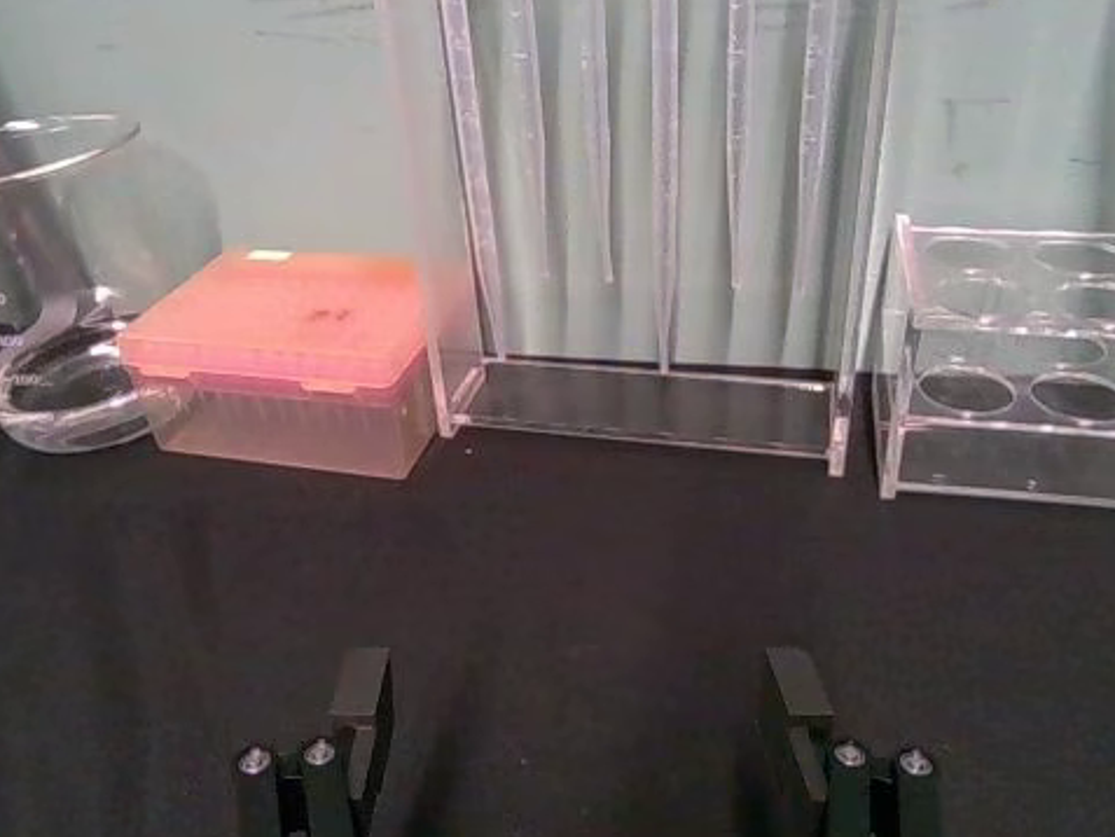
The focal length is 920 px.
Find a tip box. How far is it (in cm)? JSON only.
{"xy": [286, 361], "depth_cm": 33.4}
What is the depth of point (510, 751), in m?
0.239
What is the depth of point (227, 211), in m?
0.424
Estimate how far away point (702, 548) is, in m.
0.299
